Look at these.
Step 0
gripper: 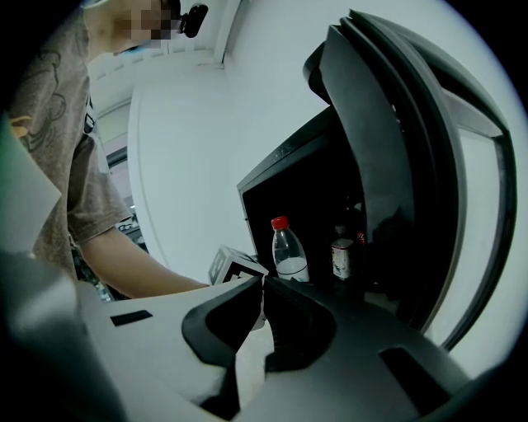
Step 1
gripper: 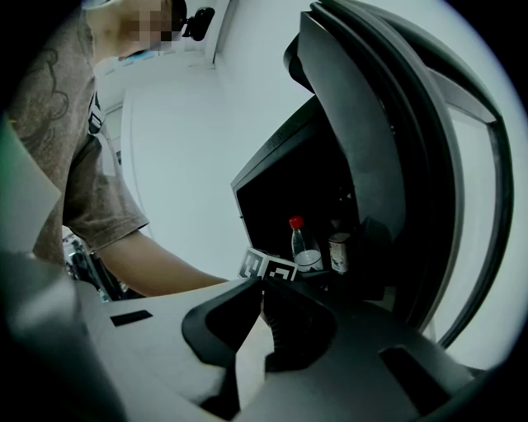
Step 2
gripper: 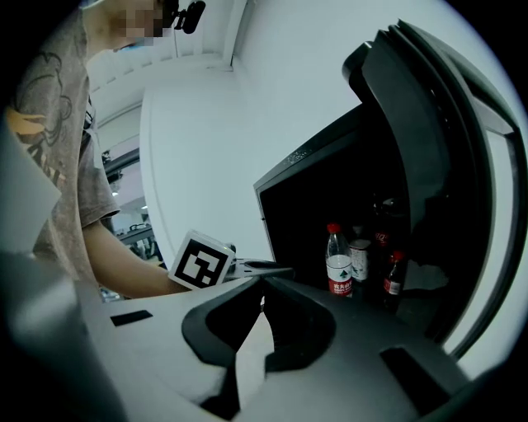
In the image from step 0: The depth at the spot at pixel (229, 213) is 0.992 m.
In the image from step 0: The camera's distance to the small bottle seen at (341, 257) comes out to 0.329 m.
